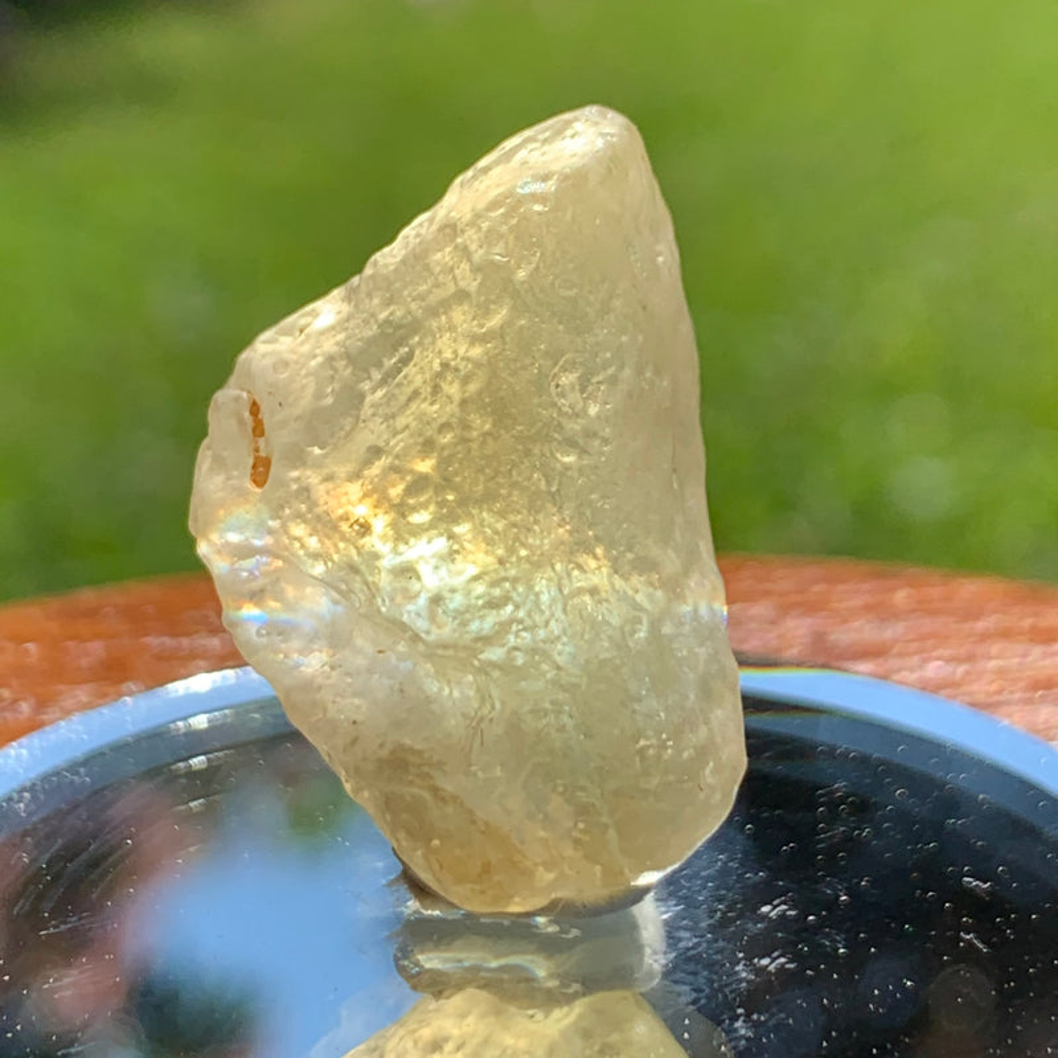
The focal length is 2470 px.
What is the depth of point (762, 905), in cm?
10.4
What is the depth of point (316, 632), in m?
0.102
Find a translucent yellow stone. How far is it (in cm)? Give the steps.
Position in the image: (489, 530)
Edges: (470, 173), (516, 907)
Apparent span = sqrt((516 - 470)^2 + (907 - 173)^2) = 735 px
Physical span ≈ 3.0 cm
Distance = focal length * physical span / apparent span = 2470 * 3.0 / 735 = 10.1 cm
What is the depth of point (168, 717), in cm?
12.2
